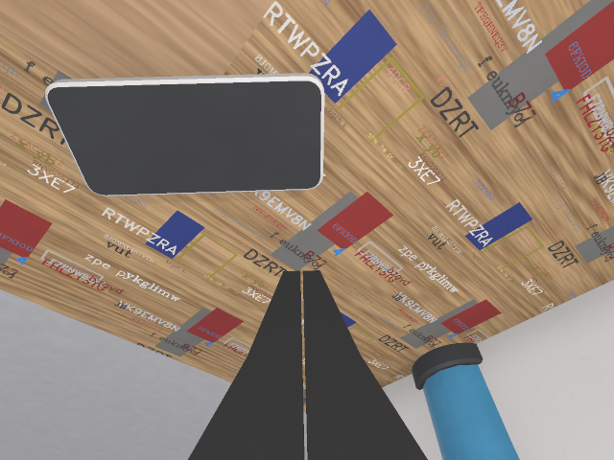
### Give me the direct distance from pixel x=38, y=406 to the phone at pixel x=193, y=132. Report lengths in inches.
~95.3 inches

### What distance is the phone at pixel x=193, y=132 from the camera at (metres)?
~0.217 metres

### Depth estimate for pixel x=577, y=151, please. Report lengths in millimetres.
~245 millimetres

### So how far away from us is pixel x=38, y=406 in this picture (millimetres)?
~1963 millimetres

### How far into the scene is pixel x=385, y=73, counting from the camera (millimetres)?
~207 millimetres

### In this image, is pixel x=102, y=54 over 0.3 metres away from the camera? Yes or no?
no

